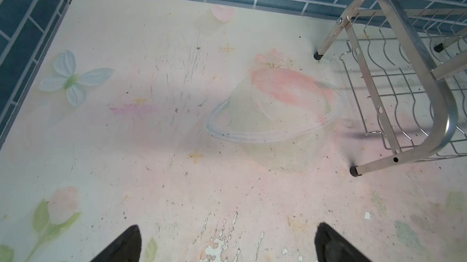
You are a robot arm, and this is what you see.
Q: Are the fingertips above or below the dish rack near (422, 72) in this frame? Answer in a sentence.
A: The fingertips appear below the dish rack near (422, 72) in the frame.
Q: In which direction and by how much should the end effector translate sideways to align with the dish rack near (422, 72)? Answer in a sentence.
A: The arm's lateral step to align the jaws with the dish rack near (422, 72) is 0.21 meters right.
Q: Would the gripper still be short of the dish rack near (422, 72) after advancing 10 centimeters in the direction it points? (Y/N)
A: Y
